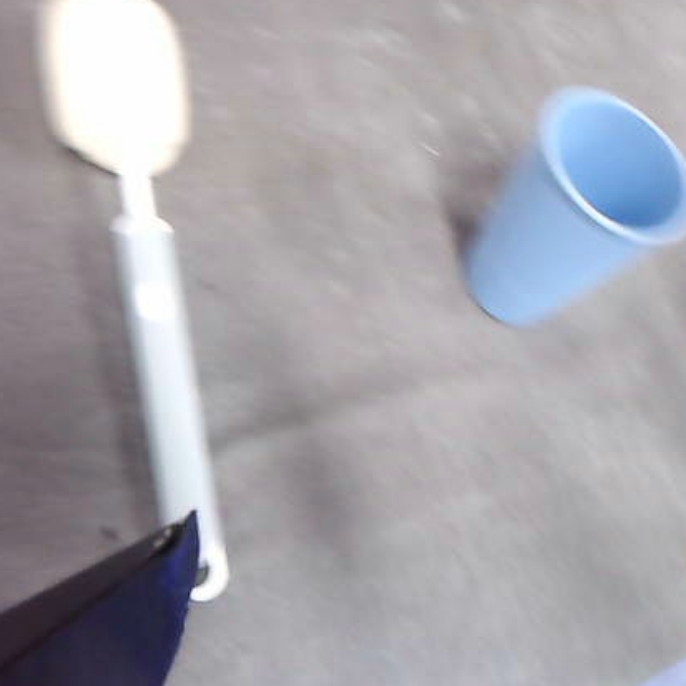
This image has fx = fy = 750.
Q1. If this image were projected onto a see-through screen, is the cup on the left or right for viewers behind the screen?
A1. left

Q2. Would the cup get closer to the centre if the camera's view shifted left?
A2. no

